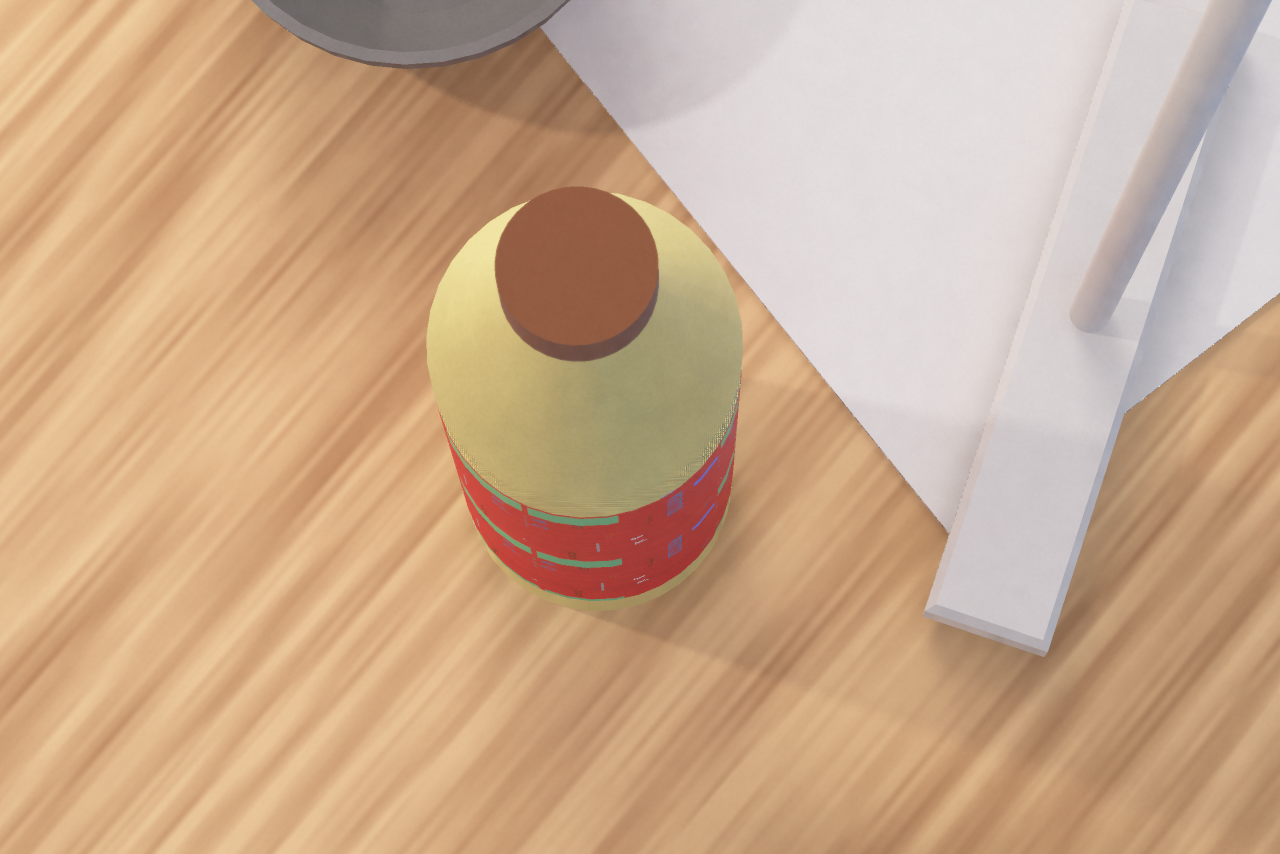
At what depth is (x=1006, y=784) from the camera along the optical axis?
82.2 cm

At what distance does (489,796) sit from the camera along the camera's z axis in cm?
82.2

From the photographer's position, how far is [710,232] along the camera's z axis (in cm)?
84.9

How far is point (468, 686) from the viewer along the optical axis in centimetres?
82.8

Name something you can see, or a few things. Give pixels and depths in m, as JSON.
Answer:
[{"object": "bottle", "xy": [589, 394], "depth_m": 0.668}]

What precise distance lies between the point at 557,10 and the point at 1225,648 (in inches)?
8.54

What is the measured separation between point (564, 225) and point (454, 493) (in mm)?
203

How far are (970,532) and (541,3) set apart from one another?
6.36 inches

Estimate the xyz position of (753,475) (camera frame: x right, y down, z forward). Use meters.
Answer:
(0.027, 0.012, 0.838)

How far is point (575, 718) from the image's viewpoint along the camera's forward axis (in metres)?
0.826

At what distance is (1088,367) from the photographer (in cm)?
82.9

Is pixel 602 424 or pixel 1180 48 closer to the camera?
pixel 602 424

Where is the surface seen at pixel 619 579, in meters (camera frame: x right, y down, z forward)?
(-0.005, 0.034, 0.791)

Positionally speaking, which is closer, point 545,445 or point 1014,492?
point 545,445

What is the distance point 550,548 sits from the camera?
756 mm

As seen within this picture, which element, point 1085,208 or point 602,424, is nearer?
point 602,424

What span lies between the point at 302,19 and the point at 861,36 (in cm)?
13.6

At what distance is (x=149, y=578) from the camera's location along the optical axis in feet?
2.736
